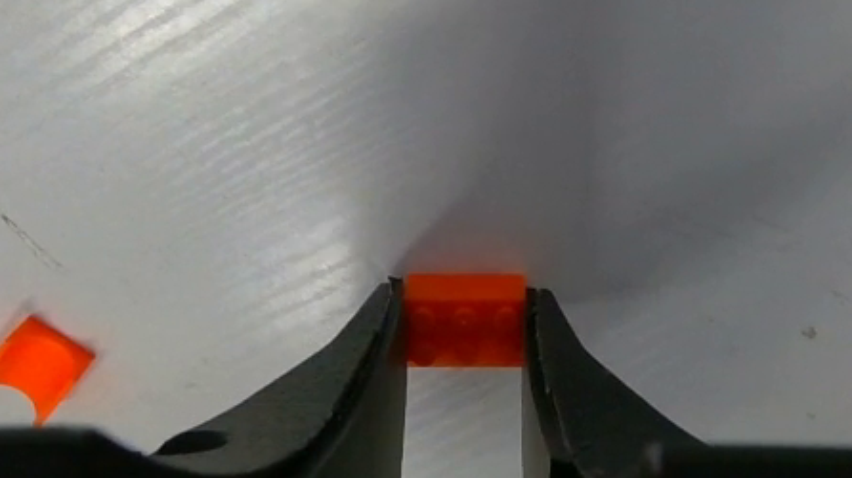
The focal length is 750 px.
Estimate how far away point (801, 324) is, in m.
0.158
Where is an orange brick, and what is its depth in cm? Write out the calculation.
Position in the image: (465, 322)
Endpoints: (465, 274), (465, 368)
Span in the image = 368 - 274 = 94 px
Real span ≈ 1.8 cm
Depth = focal length * real span / span in the image = 750 * 1.8 / 94 = 14.4 cm
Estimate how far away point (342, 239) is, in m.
0.147
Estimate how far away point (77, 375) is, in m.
0.155
